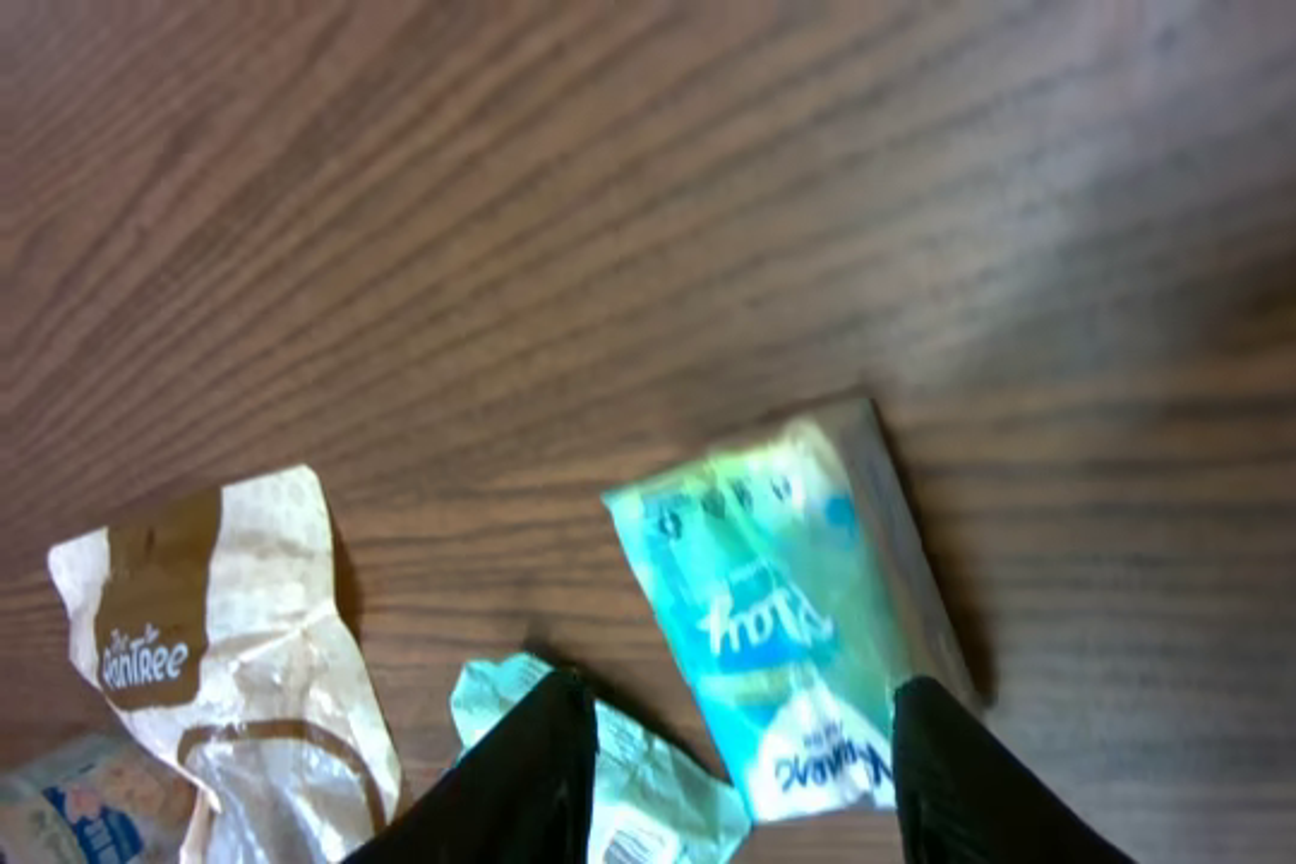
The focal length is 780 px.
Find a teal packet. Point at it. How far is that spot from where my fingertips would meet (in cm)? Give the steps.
Where the fingertips would meet: at (759, 714), depth ≈ 9.5 cm
Teal packet: at (764, 531), depth ≈ 13.9 cm
Ahead = object depth - fingertip depth = 13.9 - 9.5 = 4.4 cm
Right of the fingertips ≈ 0.1 cm
Down from the fingertips ≈ -1.7 cm
Total distance = sqrt(ahead^2 + right^2 + down^2) = sqrt(4.4^2 + 0.1^2 + (-1.7)^2) = 4.7 cm
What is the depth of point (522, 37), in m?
0.17
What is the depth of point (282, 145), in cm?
20.6
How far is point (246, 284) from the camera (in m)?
0.23
